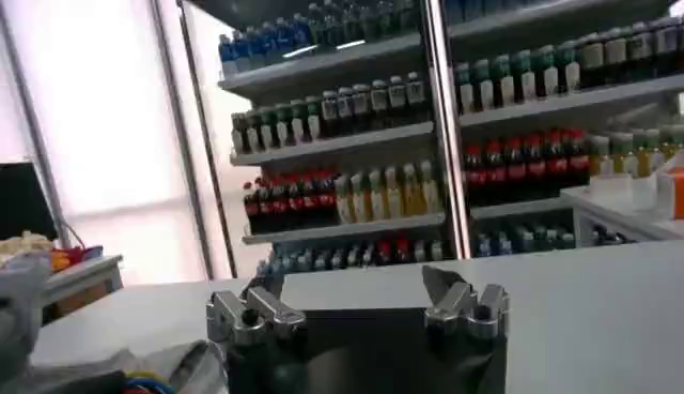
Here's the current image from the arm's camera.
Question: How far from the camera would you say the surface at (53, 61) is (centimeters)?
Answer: Around 242.1 cm.

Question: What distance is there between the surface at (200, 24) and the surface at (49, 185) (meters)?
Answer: Around 1.712 m.

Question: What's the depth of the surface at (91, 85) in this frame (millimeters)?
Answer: Around 2396 mm.

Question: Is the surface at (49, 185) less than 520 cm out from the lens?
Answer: Yes.

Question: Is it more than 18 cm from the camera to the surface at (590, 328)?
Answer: Yes.

